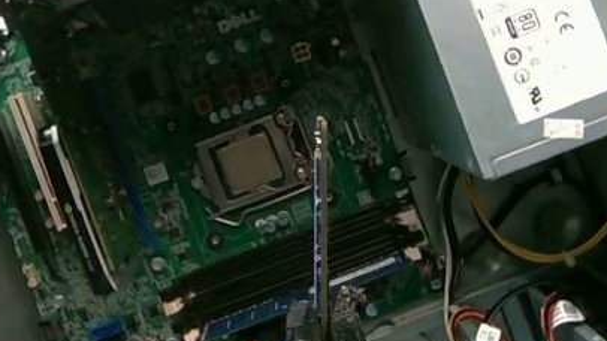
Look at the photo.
Prompt: The CPU socket — how long is it? I need it in m. No need to be exact.
Response: 0.07 meters

Prompt: Give your best guess for how wide the CPU socket is. I need it in m. No need to be exact.
Response: 0.05 meters

Prompt: how far away is the CPU socket from the camera in this shot
I need it in m. No need to be exact.
Response: 0.36 meters

